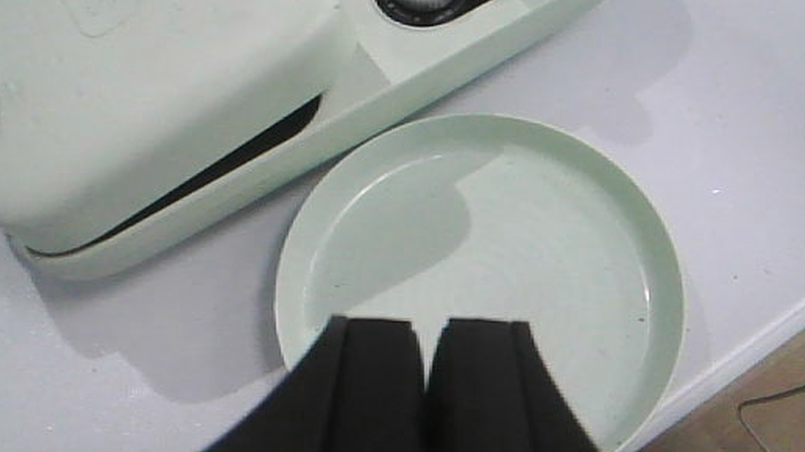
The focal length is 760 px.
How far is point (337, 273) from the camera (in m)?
0.364
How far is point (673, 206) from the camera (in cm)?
38.5
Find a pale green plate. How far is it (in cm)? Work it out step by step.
Pixel: (457, 215)
Edges: (300, 211), (682, 320)
Apparent size = √((682 - 300)² + (320 - 211)²) = 397 px
Real size ≈ 18.2 cm
Distance from the camera = focal length · real size / apparent size = 760 · 18.2 / 397 = 34.8 cm
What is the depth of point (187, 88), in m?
0.294
